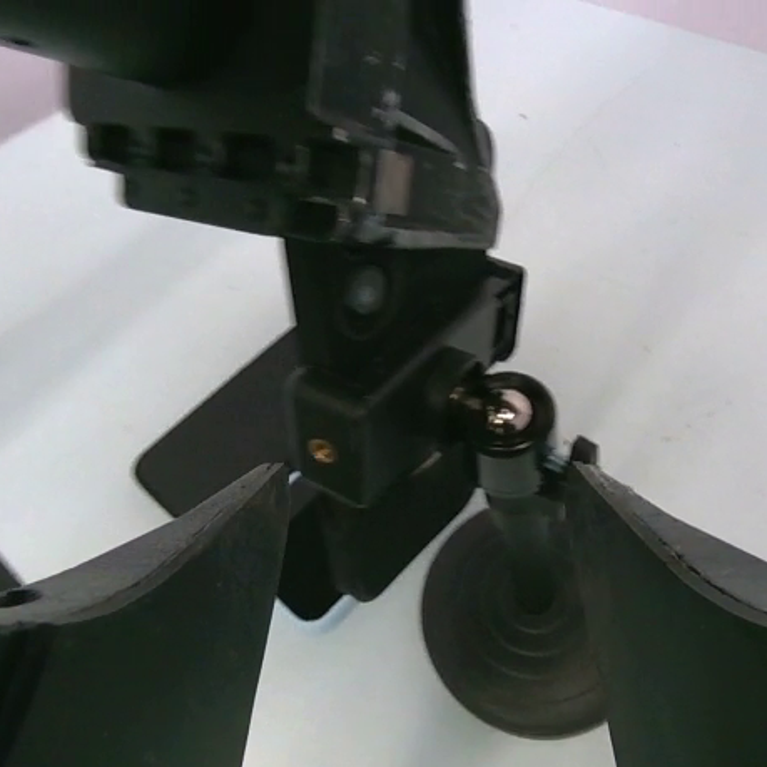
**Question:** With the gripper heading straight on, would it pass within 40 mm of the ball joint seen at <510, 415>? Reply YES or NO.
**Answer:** YES

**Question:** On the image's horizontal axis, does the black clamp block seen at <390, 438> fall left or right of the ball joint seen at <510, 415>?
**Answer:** Left

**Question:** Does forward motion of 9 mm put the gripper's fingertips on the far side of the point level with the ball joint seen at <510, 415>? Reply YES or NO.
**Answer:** NO

